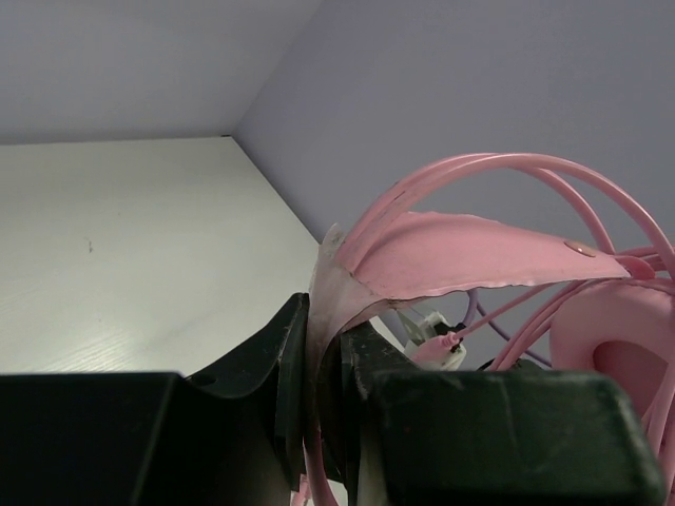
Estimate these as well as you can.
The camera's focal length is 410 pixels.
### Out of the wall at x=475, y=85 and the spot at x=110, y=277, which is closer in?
the spot at x=110, y=277

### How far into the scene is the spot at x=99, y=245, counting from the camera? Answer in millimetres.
roughly 565 mm

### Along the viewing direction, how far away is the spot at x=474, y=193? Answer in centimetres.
roughly 76.4 cm

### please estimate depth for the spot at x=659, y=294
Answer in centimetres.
roughly 17.3 cm

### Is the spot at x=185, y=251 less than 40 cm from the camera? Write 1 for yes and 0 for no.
0

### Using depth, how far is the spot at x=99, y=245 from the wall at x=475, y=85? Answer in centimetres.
roughly 64.6 cm

